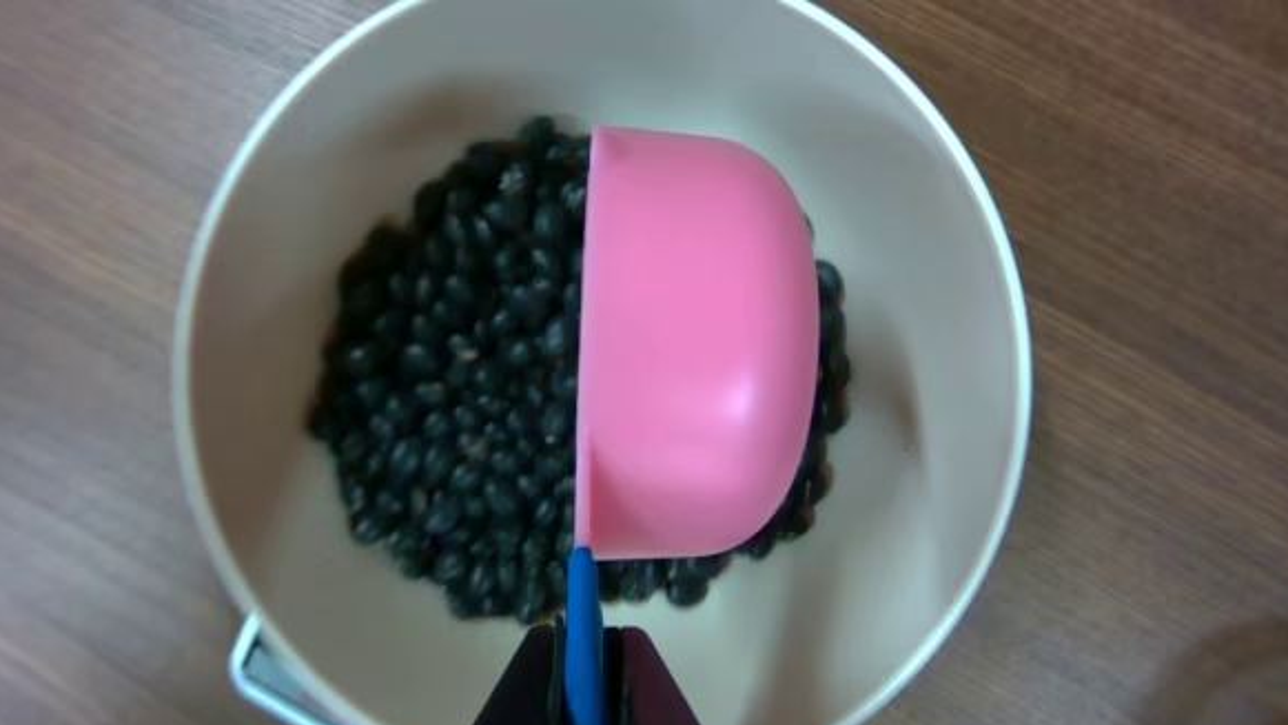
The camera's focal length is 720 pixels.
Question: Width of the pink scoop please. Measure in meters. Format: JSON
Answer: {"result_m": 0.04}

Question: what length is the pink scoop
Measure in meters. Format: JSON
Answer: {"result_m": 0.07}

Question: How far back from the lens is the pink scoop? Measure in meters. Format: JSON
Answer: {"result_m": 0.11}

Question: Kindly provide the distance between the pink scoop seen at 699,322 and the bowl seen at 816,628. Measure in meters. Format: JSON
Answer: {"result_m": 0.09}

